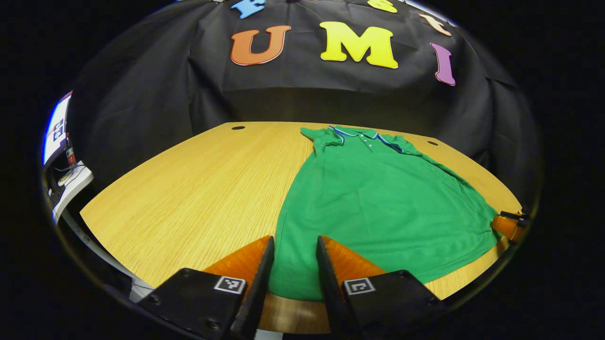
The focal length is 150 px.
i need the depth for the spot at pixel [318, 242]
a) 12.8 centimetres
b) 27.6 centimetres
a
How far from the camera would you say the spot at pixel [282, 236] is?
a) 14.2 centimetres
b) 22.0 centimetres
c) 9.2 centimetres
a
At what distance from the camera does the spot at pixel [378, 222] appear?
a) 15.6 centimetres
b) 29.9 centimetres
a
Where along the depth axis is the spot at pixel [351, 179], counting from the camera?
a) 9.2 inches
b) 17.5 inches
a
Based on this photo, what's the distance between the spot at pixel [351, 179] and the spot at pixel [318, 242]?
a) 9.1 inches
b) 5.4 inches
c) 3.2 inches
b
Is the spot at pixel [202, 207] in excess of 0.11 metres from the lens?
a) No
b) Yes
b
